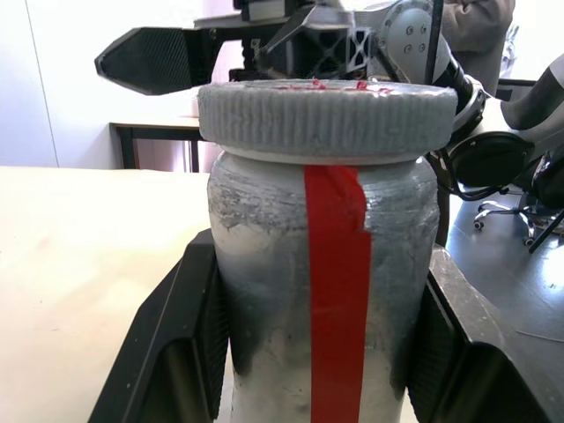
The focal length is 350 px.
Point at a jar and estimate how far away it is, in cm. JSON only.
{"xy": [315, 150], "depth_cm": 5.6}
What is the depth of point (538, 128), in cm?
30.0
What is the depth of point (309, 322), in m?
0.063
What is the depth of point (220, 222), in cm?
6.6
